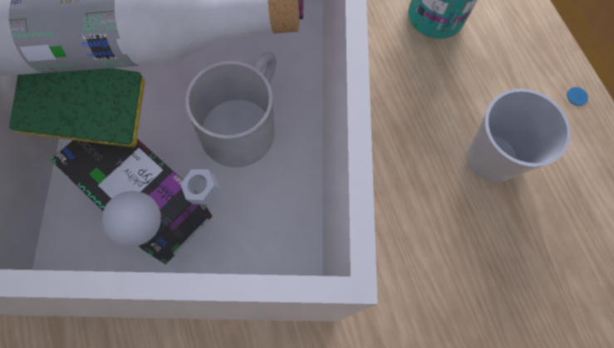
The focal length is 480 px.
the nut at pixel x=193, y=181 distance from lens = 39.6 cm
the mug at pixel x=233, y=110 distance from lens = 50.9 cm
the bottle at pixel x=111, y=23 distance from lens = 31.3 cm
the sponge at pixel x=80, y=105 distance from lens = 38.6 cm
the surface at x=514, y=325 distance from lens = 45.4 cm
